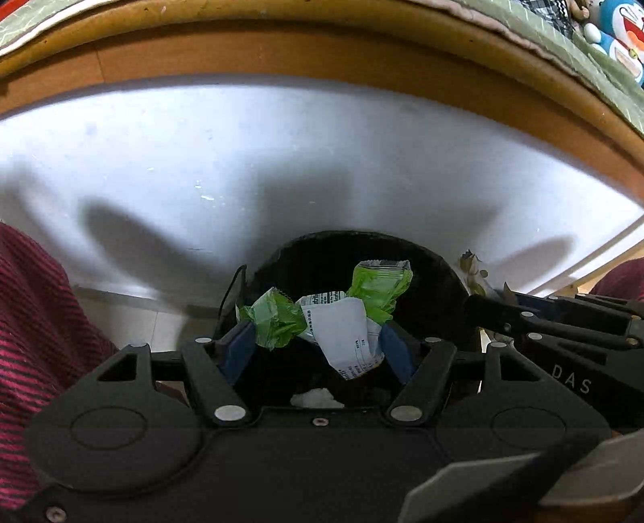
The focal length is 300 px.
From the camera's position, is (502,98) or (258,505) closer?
(258,505)

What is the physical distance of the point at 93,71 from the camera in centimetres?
14.0

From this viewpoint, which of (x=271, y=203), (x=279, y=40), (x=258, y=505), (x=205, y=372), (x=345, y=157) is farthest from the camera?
(x=271, y=203)

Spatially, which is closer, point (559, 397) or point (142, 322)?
point (559, 397)

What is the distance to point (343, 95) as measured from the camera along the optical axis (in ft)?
0.655

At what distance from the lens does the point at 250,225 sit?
1.142 feet

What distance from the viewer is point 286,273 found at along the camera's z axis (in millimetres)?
307

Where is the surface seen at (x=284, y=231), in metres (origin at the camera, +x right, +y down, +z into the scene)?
(-0.042, -0.027, 0.357)

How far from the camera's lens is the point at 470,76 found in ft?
0.487

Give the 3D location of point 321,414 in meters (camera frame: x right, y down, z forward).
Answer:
(0.000, 0.036, 0.062)

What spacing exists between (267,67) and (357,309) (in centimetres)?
15.2

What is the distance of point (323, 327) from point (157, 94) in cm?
21.0

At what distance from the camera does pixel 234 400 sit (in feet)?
0.212

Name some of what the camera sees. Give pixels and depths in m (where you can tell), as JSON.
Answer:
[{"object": "clear wrapper", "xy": [475, 274]}, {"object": "crumpled green-and-white wrapper", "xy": [278, 322], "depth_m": 0.149}, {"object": "black bin", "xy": [435, 285], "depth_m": 0.332}, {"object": "white panel", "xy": [281, 153], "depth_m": 0.252}, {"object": "white scrap", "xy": [312, 398]}]

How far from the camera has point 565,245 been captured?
371 mm

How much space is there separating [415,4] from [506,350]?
16.2cm

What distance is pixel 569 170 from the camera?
0.239 metres

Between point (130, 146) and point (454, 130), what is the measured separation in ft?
0.955
